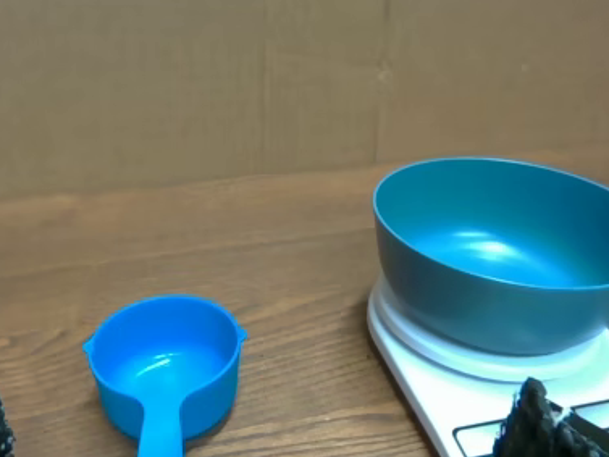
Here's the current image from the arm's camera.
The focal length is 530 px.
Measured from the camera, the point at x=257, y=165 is 0.638 m away.
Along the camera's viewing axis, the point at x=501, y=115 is 0.711 m out.
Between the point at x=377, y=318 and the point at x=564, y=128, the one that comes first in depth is the point at x=377, y=318.
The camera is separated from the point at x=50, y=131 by 0.549 m.
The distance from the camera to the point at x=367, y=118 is 0.656 m.
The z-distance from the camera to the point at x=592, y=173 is 0.667 m.
